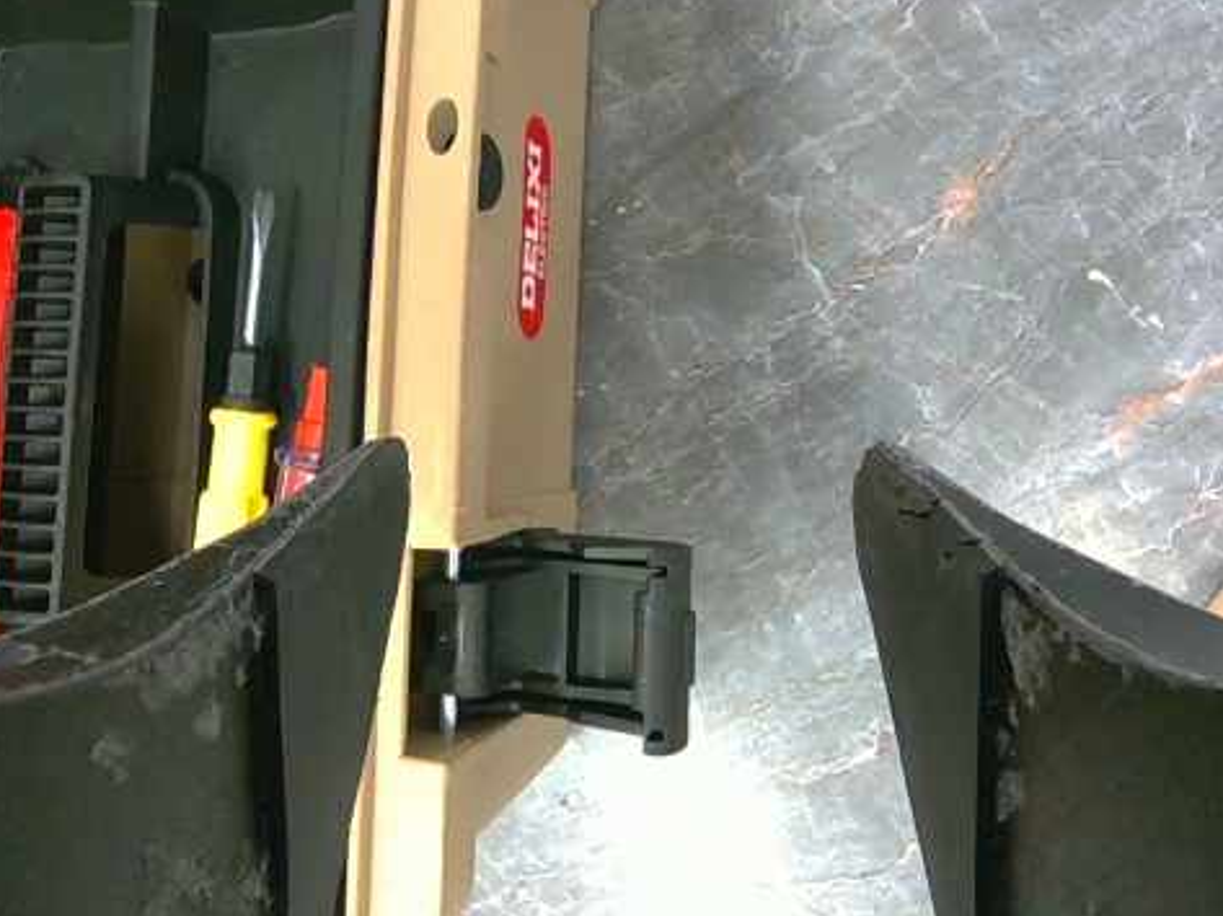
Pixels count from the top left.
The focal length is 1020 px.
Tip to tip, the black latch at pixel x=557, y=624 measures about 0.069 meters.
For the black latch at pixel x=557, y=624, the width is 0.048 meters.
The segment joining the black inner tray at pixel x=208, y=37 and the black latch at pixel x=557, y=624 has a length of 0.221 meters.
